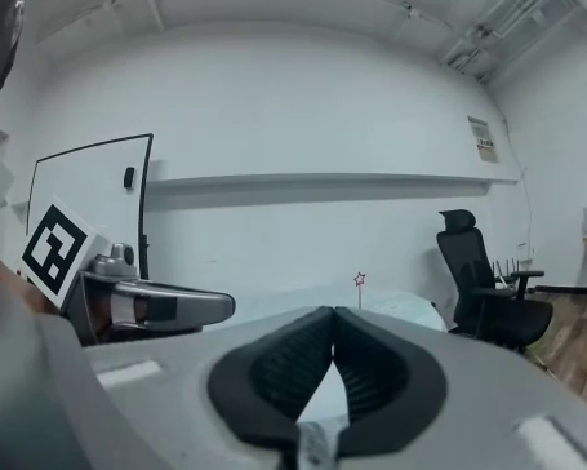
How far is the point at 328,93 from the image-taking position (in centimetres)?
120.8

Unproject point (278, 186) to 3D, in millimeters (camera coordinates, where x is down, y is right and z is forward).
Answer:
(-325, -110, 1306)

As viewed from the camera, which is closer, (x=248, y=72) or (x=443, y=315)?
(x=248, y=72)

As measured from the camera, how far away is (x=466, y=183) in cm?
144.4

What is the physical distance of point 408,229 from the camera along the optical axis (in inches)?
53.99

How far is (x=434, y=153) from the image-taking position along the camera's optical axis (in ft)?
4.12

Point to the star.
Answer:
(361,278)

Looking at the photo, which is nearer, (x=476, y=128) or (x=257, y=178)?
(x=257, y=178)

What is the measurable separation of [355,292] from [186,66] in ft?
6.60

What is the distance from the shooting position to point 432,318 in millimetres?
561

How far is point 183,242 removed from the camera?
49.36 inches

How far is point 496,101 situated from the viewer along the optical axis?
1.35 metres

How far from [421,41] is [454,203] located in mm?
1860

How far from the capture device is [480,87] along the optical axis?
139.5 cm

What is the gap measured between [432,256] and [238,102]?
1.92 metres

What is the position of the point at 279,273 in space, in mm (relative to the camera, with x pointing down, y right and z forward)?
(248, -95, 1289)

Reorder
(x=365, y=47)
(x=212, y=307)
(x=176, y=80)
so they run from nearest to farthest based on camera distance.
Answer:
(x=212, y=307), (x=176, y=80), (x=365, y=47)

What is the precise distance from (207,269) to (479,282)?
71.45 inches
